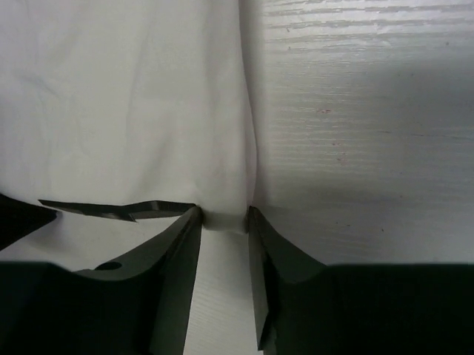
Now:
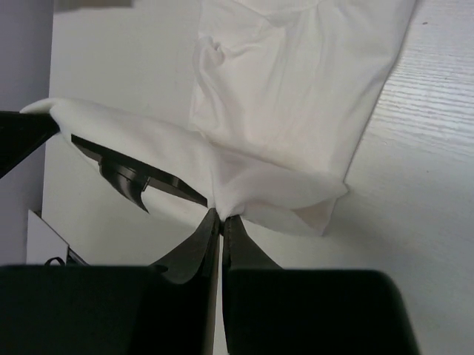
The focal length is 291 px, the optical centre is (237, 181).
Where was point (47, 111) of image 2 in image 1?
moved
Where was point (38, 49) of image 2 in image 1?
out of view
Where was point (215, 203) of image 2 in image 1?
moved
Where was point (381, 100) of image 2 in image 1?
out of view
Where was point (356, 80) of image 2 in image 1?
out of view
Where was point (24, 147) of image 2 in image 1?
moved
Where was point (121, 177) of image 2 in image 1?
moved
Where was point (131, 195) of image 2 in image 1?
moved
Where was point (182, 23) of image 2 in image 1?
out of view
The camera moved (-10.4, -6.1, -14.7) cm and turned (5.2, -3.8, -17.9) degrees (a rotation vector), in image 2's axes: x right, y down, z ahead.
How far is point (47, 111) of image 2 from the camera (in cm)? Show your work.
In image 1: it moved, so can't triangulate
Depth: about 22.2 cm
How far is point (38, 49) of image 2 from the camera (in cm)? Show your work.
In image 1: out of view, so can't triangulate
Depth: about 61.1 cm
